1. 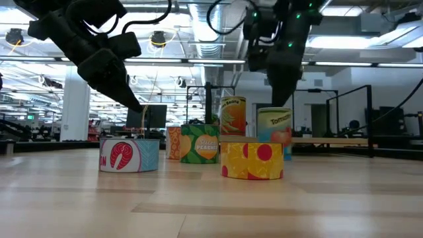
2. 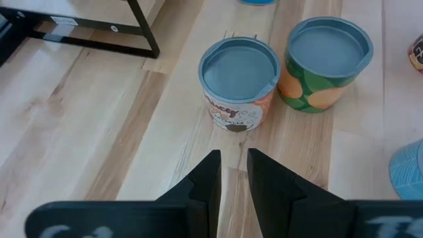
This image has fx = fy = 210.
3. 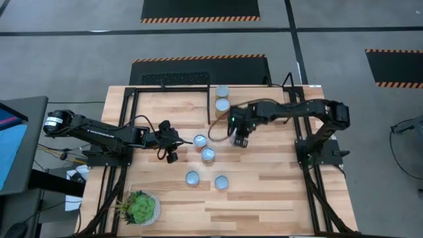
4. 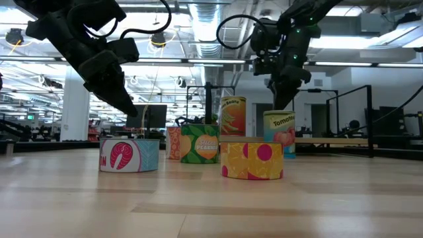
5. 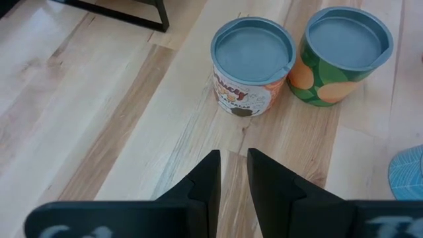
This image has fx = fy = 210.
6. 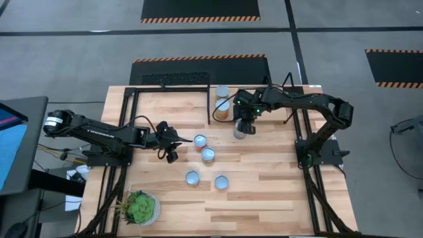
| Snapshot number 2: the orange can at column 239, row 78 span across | 2.4 inches |
